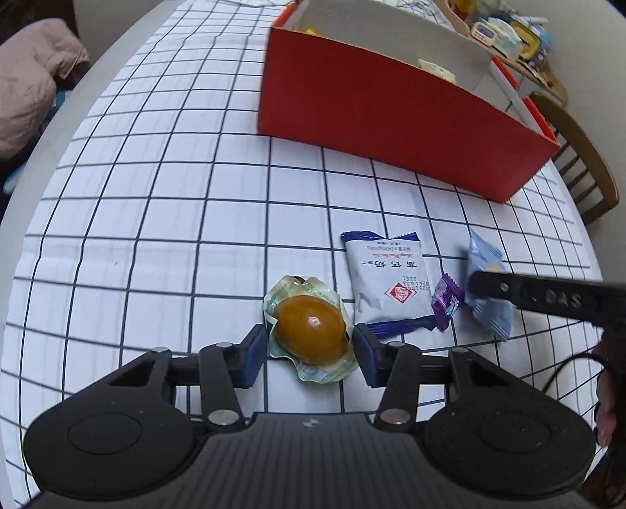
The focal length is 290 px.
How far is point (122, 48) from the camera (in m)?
0.30
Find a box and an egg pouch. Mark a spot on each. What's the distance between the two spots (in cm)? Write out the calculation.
Box: at (348, 87), depth: about 19.3 cm
Egg pouch: at (387, 269), depth: about 19.7 cm
Offset in the image plane: about 13.9 cm
Depth offset = 19.7 - 19.3 = 0.4 cm
Total distance = sqrt(offset in the image plane^2 + depth offset^2) = sqrt(13.9^2 + 0.4^2) = 13.9 cm
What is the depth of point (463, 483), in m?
0.04
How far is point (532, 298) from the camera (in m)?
0.12
